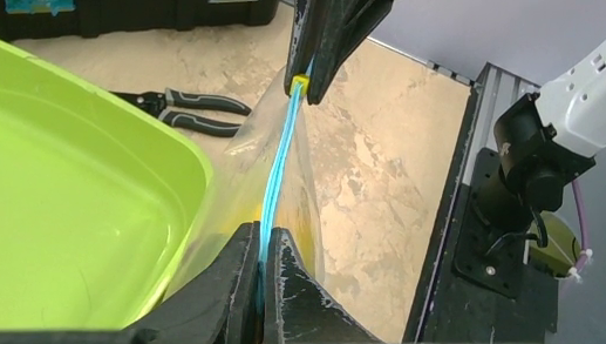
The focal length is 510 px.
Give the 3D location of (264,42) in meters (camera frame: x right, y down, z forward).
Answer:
(-0.054, -0.178, 0.692)

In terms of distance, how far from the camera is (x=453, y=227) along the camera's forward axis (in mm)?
552

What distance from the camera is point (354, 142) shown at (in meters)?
0.613

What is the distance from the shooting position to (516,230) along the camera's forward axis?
0.541 m

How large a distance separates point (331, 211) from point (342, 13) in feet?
1.058

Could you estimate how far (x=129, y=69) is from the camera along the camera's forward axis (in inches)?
23.48

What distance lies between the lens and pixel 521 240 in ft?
1.802

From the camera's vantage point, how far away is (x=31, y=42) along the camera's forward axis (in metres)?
0.584

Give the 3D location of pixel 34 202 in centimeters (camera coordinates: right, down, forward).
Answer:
(-24.7, 2.8, 45.9)

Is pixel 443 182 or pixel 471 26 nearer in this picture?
pixel 443 182

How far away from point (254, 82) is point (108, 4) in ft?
0.641

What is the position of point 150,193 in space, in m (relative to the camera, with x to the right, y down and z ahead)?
(-0.149, 0.020, 0.490)

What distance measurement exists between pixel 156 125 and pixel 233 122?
0.148 meters

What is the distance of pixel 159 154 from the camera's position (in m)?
0.464

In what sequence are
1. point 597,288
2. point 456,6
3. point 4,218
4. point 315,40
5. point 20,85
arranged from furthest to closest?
point 456,6 > point 597,288 > point 20,85 > point 4,218 > point 315,40

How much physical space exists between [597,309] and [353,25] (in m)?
0.443

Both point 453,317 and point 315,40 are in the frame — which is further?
point 453,317

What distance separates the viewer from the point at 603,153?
704 millimetres

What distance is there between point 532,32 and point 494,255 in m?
0.366

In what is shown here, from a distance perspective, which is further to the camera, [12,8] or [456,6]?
[456,6]

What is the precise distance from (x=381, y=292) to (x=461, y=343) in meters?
0.084

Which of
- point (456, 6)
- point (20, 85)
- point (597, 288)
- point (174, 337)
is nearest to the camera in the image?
point (174, 337)

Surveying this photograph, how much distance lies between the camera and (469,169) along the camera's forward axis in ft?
2.012
